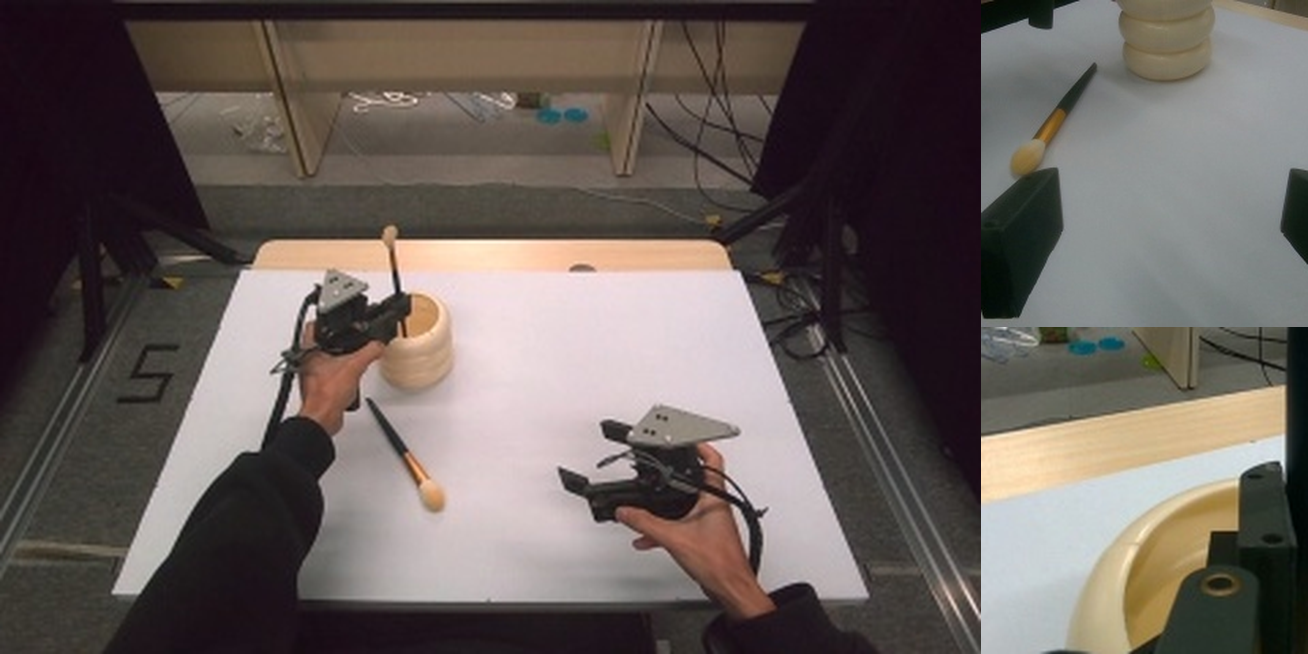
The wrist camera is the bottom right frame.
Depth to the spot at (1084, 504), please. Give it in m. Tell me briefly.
The spot at (1084, 504) is at a depth of 0.289 m.

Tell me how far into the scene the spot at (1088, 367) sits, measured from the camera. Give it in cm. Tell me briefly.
Measured from the camera, the spot at (1088, 367) is 188.8 cm away.

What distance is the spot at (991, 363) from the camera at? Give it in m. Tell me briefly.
The range from the camera to the spot at (991, 363) is 1.906 m.

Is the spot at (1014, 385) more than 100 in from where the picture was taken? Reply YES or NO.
NO

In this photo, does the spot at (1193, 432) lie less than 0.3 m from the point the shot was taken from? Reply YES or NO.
NO

